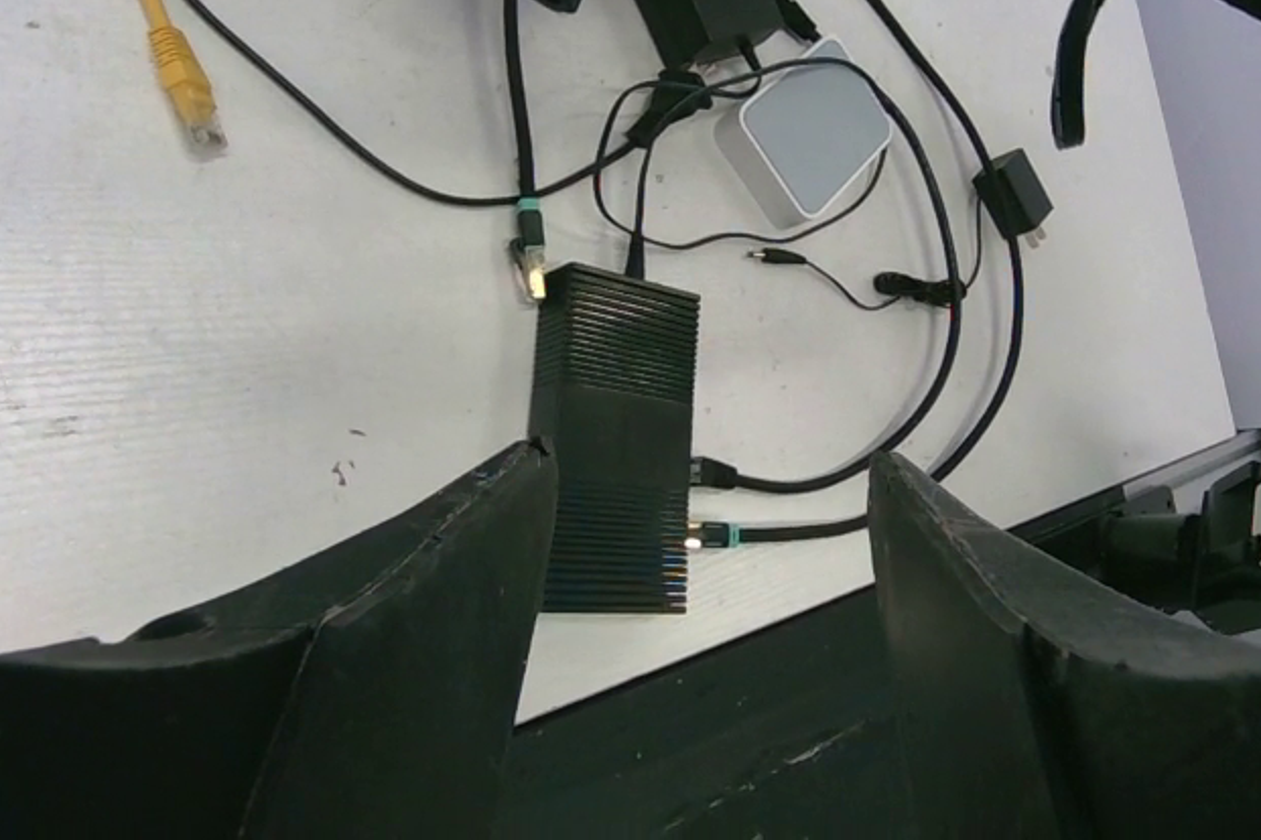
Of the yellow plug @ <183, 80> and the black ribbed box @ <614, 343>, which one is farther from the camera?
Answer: black ribbed box
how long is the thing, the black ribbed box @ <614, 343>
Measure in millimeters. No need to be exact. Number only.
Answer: 138
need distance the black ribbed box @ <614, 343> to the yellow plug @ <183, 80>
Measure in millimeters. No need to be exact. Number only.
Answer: 177
